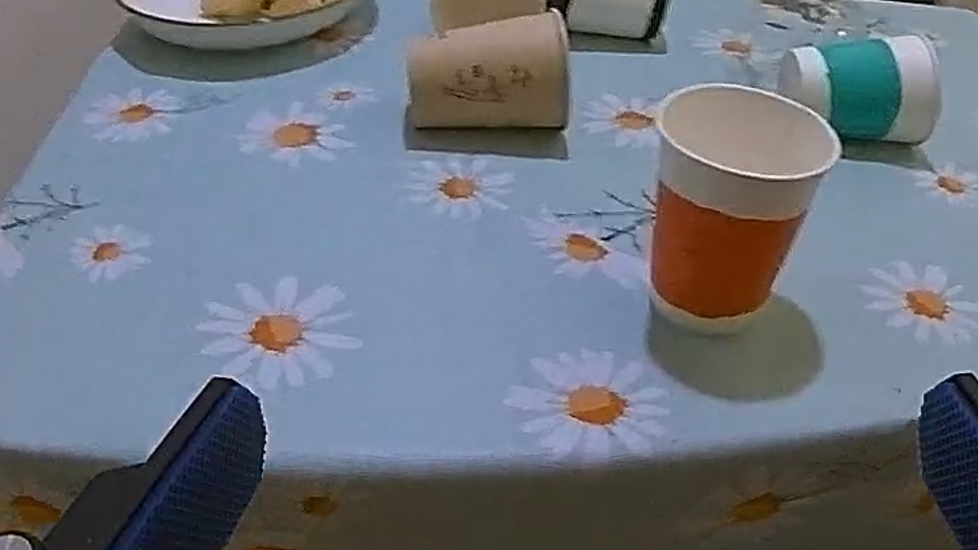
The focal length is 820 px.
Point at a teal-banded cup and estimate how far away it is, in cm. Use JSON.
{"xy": [861, 91], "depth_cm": 48.4}
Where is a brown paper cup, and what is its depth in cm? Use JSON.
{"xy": [490, 91], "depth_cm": 43.8}
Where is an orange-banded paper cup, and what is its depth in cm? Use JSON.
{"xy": [731, 206], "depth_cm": 30.6}
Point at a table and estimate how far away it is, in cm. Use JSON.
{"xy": [327, 280], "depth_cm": 34.5}
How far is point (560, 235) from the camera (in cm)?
39.6
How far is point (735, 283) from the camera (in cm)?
33.1
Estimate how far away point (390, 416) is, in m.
0.288
